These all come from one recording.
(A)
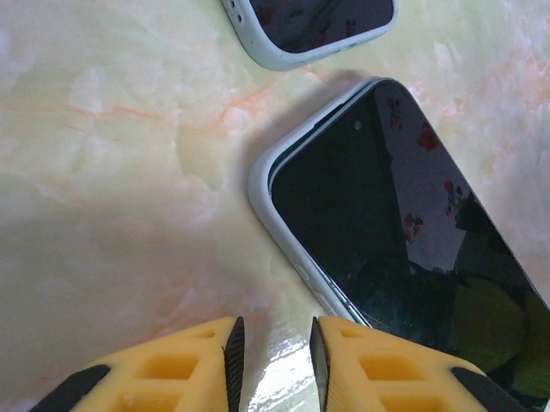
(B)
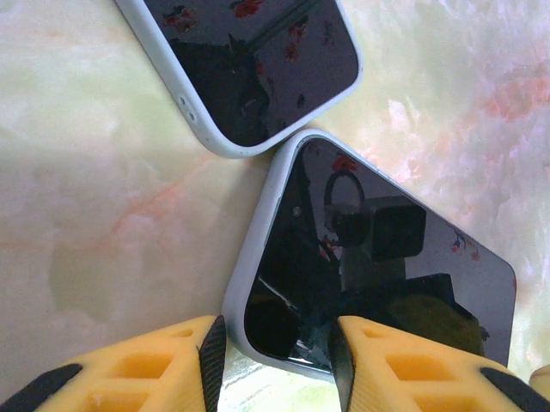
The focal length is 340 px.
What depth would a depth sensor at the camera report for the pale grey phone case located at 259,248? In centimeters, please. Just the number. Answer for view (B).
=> 10
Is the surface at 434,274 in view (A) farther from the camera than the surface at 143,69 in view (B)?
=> yes
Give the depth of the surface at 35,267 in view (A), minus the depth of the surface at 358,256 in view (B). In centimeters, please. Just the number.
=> -4
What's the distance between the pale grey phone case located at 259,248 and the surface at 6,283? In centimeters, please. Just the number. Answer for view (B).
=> 6
